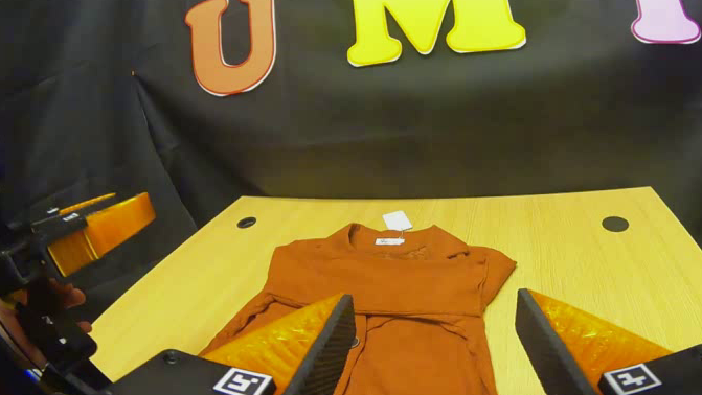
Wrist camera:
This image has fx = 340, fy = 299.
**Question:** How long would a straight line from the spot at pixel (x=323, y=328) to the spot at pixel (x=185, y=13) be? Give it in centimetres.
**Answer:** 98.6 cm

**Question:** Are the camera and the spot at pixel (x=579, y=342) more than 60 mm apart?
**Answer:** yes

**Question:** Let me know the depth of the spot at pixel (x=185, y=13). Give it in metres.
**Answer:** 0.726 m

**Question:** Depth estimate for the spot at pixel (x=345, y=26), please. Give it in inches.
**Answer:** 24.6 in

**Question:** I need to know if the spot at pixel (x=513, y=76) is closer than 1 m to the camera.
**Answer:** yes

